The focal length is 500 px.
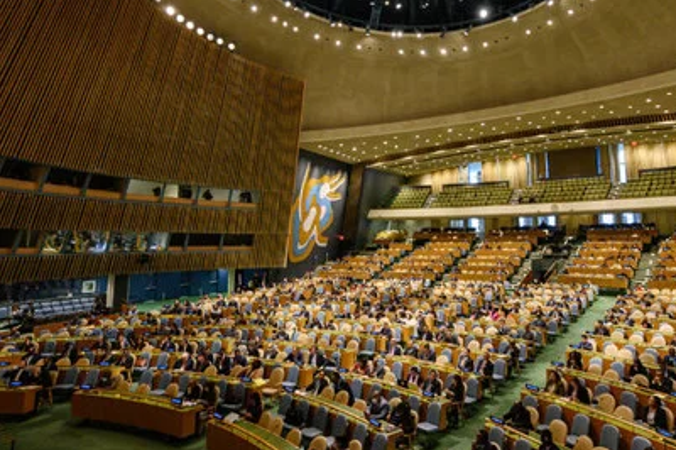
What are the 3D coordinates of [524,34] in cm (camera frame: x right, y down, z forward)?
(721, -732, 1791)

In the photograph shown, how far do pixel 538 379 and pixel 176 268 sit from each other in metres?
12.2

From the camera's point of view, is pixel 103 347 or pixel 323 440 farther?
pixel 103 347

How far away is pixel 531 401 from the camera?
7.78 metres

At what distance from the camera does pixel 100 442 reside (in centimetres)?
925

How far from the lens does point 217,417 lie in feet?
28.2

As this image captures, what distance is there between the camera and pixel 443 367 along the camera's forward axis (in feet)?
33.1

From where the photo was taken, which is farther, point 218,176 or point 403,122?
point 403,122

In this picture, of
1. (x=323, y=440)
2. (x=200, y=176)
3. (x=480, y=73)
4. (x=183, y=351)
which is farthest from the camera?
(x=480, y=73)

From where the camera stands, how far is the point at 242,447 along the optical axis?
7766 millimetres

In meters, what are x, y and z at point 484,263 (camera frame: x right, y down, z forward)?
(7.48, 1.88, 24.63)

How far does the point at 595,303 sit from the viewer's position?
695 inches

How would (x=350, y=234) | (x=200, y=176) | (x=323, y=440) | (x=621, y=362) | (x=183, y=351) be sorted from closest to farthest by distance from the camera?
(x=323, y=440) → (x=621, y=362) → (x=183, y=351) → (x=200, y=176) → (x=350, y=234)

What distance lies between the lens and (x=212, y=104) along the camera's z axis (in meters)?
17.7

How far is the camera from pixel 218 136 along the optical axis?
18.1 m

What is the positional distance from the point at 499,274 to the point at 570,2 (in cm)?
1222

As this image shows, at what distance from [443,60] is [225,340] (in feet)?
46.6

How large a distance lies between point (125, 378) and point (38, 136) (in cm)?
627

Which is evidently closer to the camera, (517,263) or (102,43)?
(102,43)

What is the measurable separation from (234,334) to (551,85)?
16.1 meters

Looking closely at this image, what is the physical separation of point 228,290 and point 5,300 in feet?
27.8

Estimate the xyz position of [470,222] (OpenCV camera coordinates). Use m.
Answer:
(9.87, -0.24, 35.68)

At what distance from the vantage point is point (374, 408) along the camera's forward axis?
8300 mm
